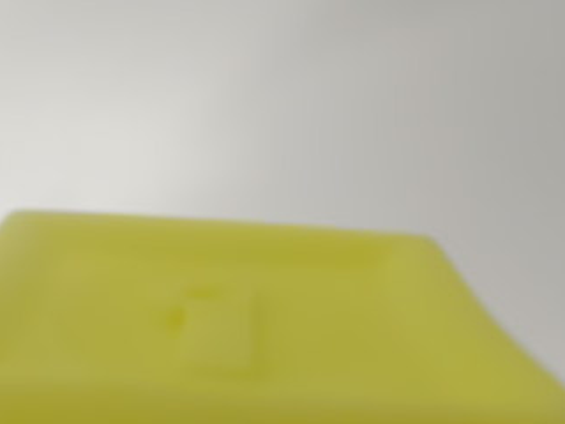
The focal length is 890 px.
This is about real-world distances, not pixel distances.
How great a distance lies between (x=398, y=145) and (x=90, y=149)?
103 mm

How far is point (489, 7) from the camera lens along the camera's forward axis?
29.7 cm

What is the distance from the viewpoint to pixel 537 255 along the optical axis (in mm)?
317

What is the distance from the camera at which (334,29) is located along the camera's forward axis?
11.59 inches

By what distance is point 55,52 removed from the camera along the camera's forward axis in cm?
29.0

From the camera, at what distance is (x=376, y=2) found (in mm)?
294

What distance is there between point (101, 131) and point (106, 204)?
0.025 metres

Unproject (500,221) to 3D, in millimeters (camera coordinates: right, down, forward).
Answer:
(74, 4, 313)

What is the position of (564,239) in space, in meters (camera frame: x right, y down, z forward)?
(0.096, 0.010, 0.316)

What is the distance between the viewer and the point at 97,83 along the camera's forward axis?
11.54 inches

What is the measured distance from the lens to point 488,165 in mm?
308

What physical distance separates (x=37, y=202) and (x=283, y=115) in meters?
0.088

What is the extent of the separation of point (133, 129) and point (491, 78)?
11.8 cm

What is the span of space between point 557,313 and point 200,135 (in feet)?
0.458

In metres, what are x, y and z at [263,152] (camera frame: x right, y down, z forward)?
(-0.006, -0.020, 0.302)

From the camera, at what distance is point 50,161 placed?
11.73 inches

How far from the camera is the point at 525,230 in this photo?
1.032 ft
